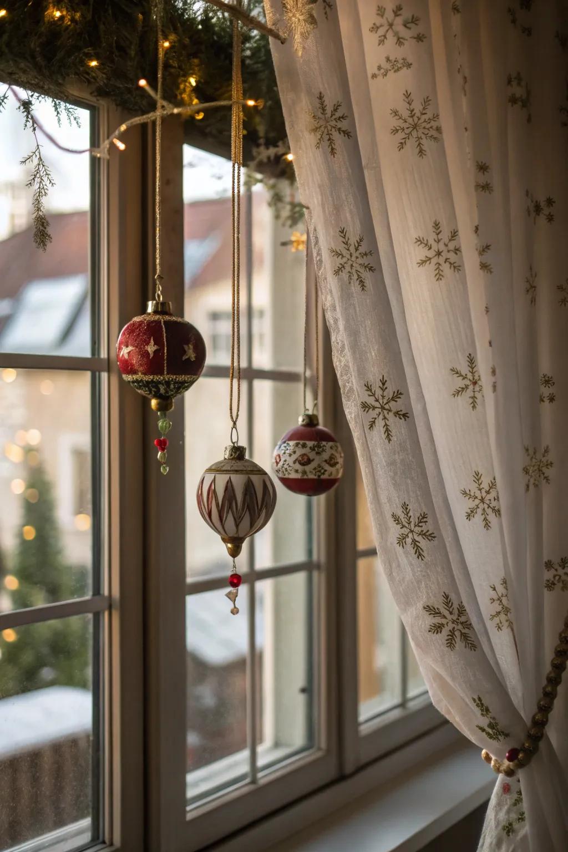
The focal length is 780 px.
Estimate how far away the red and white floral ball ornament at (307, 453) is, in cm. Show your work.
Opposite edges: (285, 433), (331, 489)
Physical span ~ 11.6 cm
Span in pixels = sqrt((331 - 285)**2 + (489 - 433)**2) = 72 px
Depth = focal length * physical span / span in pixels = 780 * 11.6 / 72 = 125.7 cm
